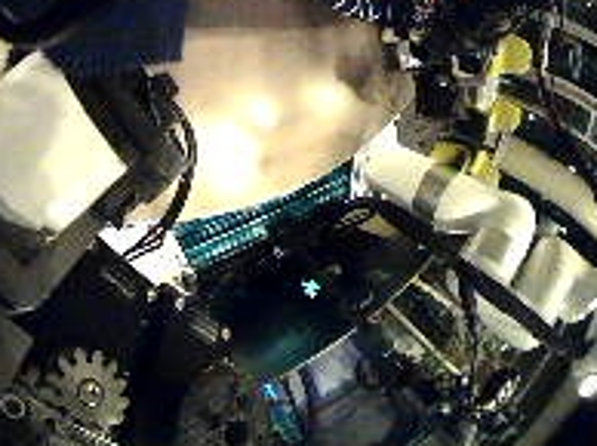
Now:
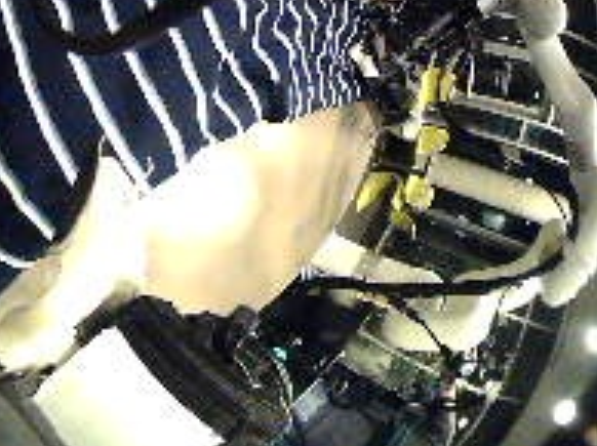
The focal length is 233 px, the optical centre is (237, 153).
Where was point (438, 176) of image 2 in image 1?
[506, 160]
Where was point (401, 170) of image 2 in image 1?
[471, 144]
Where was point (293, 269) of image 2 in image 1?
[339, 144]
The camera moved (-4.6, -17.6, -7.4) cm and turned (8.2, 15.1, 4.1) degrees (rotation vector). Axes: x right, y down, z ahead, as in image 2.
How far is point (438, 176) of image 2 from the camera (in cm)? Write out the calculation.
Match in image 1: (506, 160)
Lens distortion: too large to triangulate
Depth by eye ≈ 292.2 cm
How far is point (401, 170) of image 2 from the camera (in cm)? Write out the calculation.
Match in image 1: (471, 144)
Lens distortion: too large to triangulate
Depth by eye ≈ 258.2 cm
